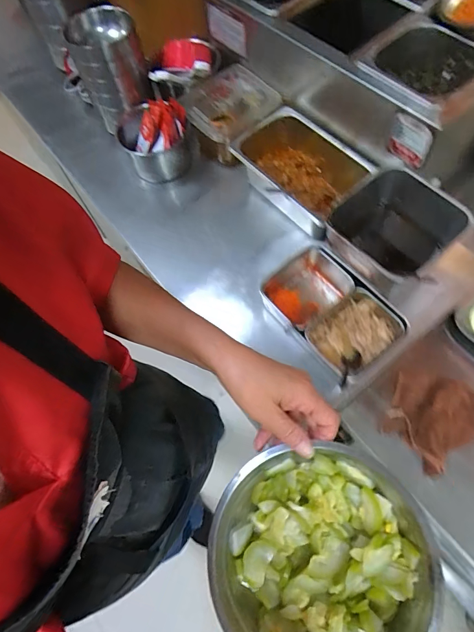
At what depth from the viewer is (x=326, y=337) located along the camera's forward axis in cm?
65.3

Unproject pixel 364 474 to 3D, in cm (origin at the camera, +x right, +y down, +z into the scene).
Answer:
(11.6, 14.4, 35.4)

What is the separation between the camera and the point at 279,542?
360 millimetres

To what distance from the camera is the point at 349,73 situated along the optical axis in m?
0.625

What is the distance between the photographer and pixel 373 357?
62.6 cm

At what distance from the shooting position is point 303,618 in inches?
13.01

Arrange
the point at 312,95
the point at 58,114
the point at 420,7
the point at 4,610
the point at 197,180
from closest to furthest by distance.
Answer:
the point at 4,610 < the point at 420,7 < the point at 312,95 < the point at 197,180 < the point at 58,114

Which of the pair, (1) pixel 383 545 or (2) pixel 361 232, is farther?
(2) pixel 361 232

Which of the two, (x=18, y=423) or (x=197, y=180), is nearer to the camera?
(x=18, y=423)

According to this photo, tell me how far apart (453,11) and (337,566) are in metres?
0.848

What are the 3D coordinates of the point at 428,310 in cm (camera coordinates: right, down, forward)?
(38.2, -1.1, 77.5)

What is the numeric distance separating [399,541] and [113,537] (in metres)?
0.294

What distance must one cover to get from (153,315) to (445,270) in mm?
588

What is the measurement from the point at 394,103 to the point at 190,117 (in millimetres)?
393

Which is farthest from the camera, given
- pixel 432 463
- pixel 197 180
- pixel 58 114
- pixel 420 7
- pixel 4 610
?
pixel 58 114

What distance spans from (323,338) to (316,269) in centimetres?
13.4

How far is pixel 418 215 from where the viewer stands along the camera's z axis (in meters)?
0.668

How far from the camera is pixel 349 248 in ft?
2.035

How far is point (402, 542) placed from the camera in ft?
1.105

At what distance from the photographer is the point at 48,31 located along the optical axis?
943 millimetres

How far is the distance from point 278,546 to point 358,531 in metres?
0.075

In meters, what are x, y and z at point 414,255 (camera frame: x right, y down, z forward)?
(0.330, -0.112, 0.723)

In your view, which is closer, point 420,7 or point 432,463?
point 432,463
